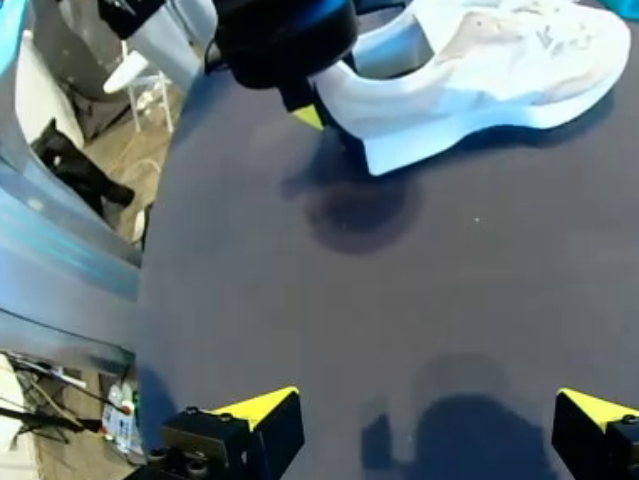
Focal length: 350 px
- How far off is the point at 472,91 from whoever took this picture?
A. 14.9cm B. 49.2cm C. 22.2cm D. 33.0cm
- C
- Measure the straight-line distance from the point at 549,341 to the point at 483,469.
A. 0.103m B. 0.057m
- A
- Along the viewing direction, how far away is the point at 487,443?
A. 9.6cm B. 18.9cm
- B
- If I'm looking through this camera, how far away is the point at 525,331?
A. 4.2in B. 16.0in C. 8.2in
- C
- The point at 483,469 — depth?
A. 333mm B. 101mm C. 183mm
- C
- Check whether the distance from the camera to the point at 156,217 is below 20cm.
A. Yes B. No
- B
